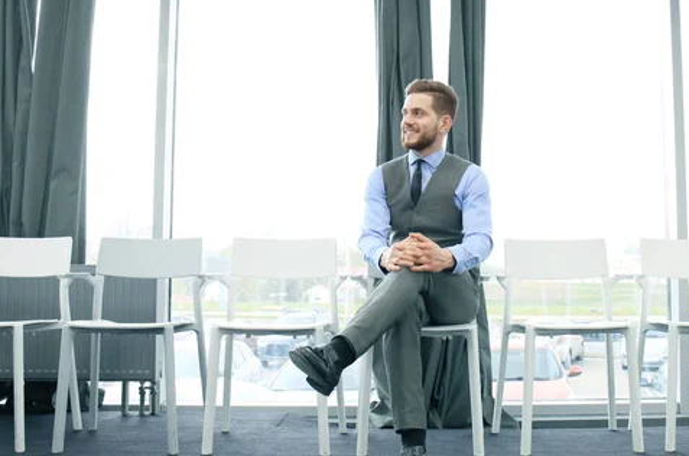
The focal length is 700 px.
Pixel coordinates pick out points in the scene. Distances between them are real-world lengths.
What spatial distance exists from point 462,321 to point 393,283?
0.37 m

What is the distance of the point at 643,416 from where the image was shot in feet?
10.2

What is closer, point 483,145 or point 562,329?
point 562,329

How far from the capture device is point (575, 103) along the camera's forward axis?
3438 mm

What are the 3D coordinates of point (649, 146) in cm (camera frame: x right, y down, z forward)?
(151, -40, 344)

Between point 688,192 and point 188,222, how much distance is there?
2438mm

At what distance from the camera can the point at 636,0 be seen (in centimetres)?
350

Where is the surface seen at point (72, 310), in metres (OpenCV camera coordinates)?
(-1.24, 0.38, 3.20)

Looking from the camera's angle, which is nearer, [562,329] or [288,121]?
[562,329]

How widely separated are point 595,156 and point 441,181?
1.28 metres

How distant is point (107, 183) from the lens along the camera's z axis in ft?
11.4

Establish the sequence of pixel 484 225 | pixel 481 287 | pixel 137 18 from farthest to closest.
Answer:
1. pixel 137 18
2. pixel 481 287
3. pixel 484 225

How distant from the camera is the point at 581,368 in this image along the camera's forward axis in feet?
10.7

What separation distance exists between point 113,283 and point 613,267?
236 cm

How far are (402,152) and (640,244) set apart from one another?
1.09 meters

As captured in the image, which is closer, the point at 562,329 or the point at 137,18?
the point at 562,329

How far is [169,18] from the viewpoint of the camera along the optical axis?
3.48m

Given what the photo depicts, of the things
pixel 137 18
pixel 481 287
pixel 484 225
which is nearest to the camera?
pixel 484 225

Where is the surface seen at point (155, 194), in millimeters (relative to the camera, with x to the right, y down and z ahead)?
(-924, -166, 3425)

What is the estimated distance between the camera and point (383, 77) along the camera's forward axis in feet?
10.5

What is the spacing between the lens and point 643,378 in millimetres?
3222

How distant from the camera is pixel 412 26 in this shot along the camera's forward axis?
127 inches

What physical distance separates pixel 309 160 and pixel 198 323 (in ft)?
3.39
